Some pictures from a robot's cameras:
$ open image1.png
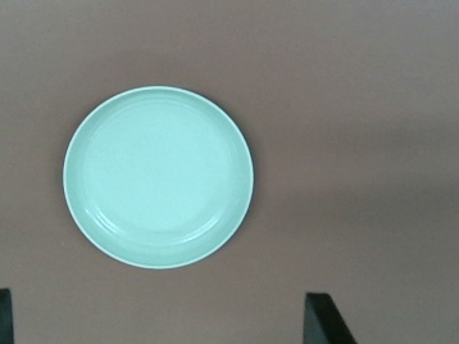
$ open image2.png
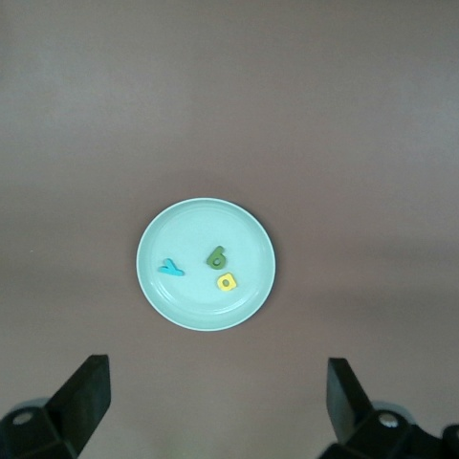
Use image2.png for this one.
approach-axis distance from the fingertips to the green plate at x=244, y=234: 38 cm
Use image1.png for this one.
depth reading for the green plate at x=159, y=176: 54 cm
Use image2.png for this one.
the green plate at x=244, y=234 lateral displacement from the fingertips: right: 1 cm
